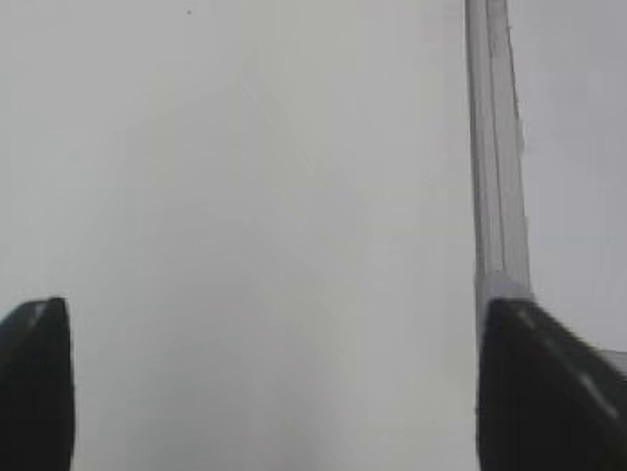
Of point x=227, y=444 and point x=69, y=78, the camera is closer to point x=227, y=444.
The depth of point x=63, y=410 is 11.8 centimeters.
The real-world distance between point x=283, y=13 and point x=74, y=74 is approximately 12.0 centimeters.
